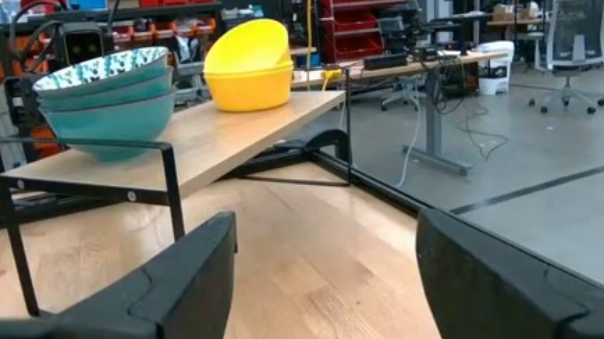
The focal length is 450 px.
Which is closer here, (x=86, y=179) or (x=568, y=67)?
(x=86, y=179)

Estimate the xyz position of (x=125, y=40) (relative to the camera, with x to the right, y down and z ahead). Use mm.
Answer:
(-887, -648, 2199)

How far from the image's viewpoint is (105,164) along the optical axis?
38.9 cm

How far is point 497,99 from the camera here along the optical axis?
4844 millimetres

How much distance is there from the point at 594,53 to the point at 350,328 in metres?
4.764

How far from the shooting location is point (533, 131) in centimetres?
374.4

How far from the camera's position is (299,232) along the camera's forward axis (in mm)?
564

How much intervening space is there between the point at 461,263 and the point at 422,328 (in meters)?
0.319

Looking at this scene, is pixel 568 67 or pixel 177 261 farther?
pixel 568 67

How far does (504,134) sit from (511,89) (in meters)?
1.669

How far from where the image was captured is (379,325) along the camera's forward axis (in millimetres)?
385

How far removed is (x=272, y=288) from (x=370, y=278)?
0.098m

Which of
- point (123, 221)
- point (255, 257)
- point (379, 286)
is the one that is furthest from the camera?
point (123, 221)

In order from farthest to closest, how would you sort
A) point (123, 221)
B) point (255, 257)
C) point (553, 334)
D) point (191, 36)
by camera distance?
point (191, 36), point (123, 221), point (255, 257), point (553, 334)

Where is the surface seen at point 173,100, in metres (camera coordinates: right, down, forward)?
(-0.117, -0.062, 0.401)

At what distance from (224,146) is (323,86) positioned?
2081 mm

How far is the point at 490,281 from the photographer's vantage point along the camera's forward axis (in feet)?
0.251

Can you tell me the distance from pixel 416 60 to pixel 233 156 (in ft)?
8.641

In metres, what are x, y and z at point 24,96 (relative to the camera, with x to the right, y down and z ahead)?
(-0.301, -0.079, 0.469)

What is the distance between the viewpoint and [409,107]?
4.993m

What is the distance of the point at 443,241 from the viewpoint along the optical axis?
0.093 m

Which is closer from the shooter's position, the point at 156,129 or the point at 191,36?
the point at 156,129

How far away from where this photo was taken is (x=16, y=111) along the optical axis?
0.487 meters
